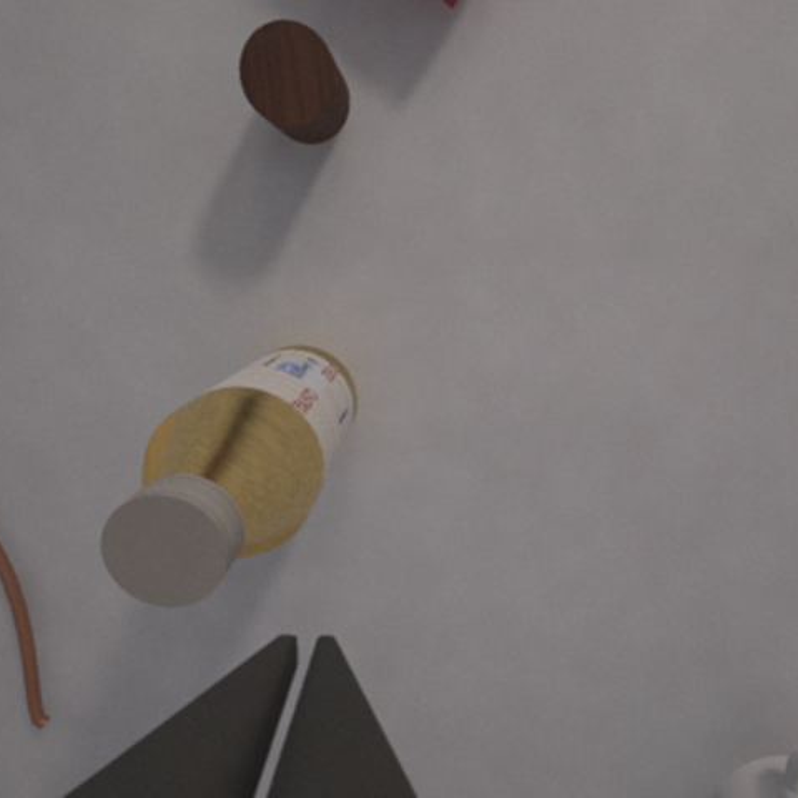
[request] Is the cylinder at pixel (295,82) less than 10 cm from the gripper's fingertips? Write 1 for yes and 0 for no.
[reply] 0
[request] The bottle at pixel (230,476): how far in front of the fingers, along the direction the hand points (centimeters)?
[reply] 5.6 cm
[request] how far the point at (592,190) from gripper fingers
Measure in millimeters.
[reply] 225 mm
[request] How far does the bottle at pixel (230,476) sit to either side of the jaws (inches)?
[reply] 1.3 in left
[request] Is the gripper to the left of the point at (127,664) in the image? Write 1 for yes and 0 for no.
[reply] 0
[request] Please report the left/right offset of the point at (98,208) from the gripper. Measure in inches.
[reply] 5.0 in left
